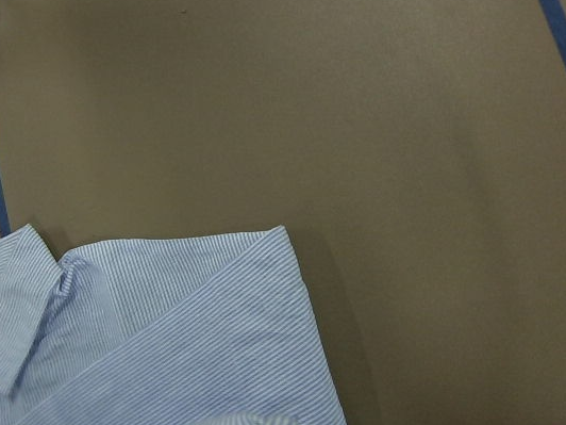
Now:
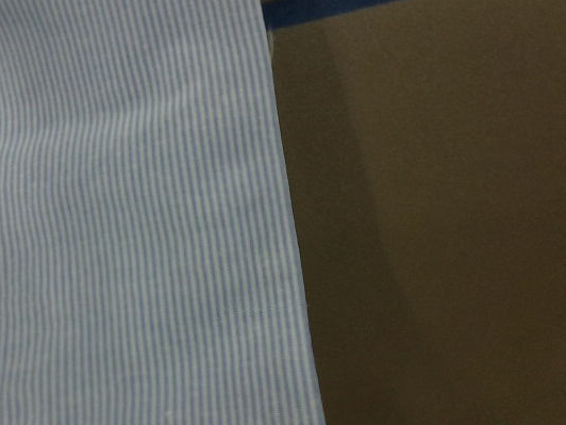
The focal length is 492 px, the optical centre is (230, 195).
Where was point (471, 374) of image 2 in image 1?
out of view
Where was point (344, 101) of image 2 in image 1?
out of view
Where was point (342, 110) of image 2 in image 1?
out of view
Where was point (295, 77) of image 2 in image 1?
out of view
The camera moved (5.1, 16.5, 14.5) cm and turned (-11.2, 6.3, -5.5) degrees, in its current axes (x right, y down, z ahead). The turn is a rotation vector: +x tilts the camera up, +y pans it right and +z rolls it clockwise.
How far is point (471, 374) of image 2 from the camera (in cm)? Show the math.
Match in image 1: out of view, so can't triangulate
Estimated depth ≈ 16.7 cm
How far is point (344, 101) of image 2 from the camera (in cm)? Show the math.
Match in image 1: out of view, so can't triangulate
Estimated depth ≈ 16.8 cm
